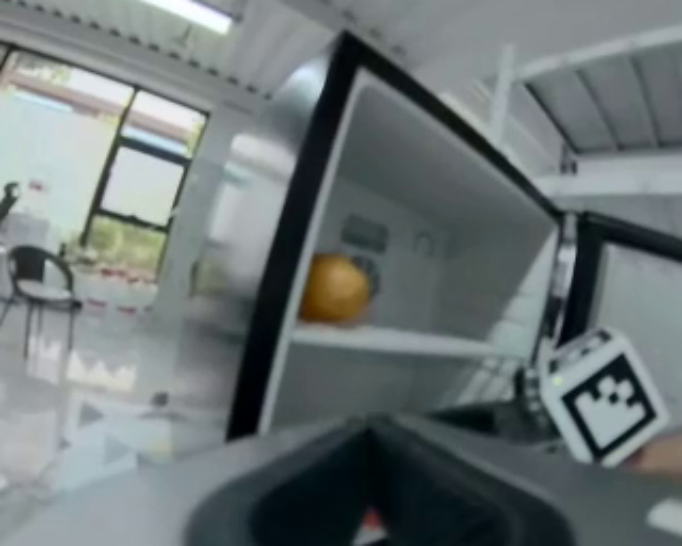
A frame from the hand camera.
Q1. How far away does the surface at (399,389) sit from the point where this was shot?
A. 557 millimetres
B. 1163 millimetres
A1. A

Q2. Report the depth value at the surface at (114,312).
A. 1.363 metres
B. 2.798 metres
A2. B

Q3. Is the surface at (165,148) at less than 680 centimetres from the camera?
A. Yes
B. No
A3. A

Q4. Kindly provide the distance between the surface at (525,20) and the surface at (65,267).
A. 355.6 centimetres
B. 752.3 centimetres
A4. A

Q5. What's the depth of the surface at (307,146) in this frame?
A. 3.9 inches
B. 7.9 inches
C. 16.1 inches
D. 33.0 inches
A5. B

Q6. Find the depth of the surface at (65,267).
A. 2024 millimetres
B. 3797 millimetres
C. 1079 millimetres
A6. A

